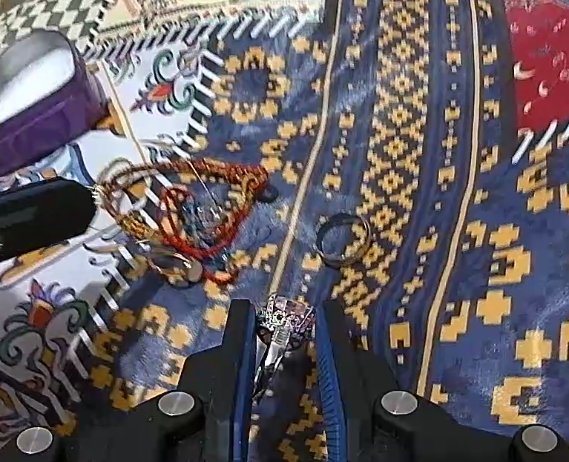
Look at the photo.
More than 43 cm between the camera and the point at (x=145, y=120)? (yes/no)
No

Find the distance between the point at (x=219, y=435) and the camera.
The point at (x=219, y=435) sits about 7.5 cm away.

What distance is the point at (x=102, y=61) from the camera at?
27.7 cm.

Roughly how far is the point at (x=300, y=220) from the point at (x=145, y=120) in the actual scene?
Best guess: 11.3 cm.

